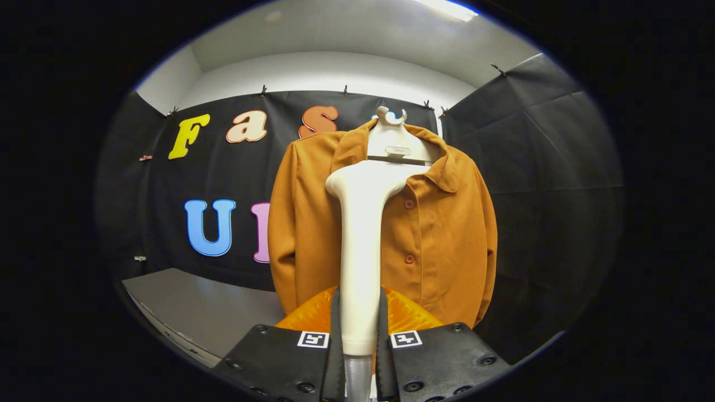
depth at the spot at (278,145): 77.1 centimetres
measured depth of the spot at (495,305): 50.1 centimetres
foreground pick, the spot at (328,248) vs the spot at (237,228): the spot at (328,248)
the spot at (294,165) → the spot at (278,145) length: 61.7 centimetres
estimated depth of the spot at (294,165): 29.1 centimetres
